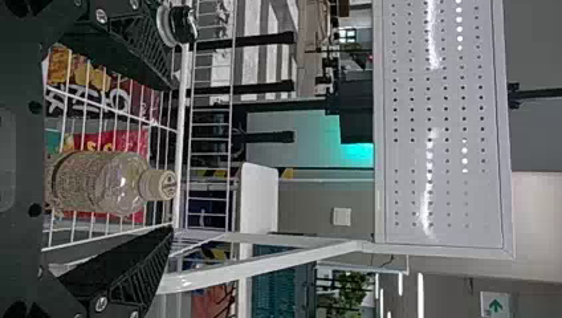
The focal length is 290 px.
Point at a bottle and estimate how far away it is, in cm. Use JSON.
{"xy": [108, 182], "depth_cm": 25.2}
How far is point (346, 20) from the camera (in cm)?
791.5
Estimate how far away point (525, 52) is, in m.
2.51
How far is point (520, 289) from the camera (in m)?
2.48
